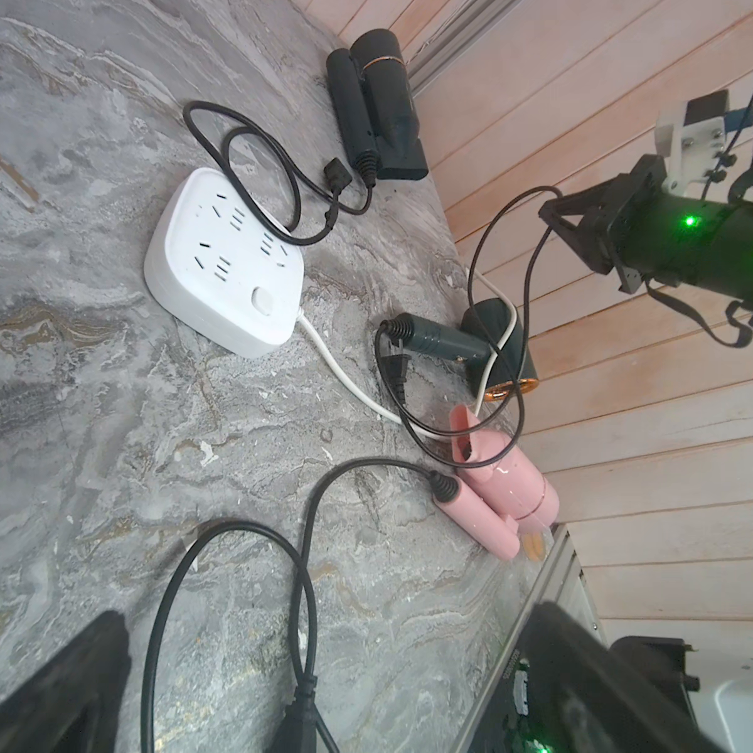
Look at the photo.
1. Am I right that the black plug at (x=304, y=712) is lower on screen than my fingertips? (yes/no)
Yes.
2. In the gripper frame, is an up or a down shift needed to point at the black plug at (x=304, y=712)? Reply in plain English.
In the gripper's frame, pointing straight at the black plug at (x=304, y=712) requires the gripper to move down.
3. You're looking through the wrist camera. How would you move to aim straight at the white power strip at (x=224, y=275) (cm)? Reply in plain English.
To point right at the white power strip at (x=224, y=275), I need to shift 6.2 centimeters to the left and 2.9 centimeters up.
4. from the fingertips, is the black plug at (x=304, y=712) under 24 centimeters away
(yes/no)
Yes.
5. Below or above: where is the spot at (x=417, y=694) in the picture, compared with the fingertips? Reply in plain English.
In the picture, the spot at (x=417, y=694) is below the fingertips.
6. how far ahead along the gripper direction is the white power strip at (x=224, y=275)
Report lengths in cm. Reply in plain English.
The forward distance from the fingertips along the approach axis to the white power strip at (x=224, y=275) is 18.7 centimeters.
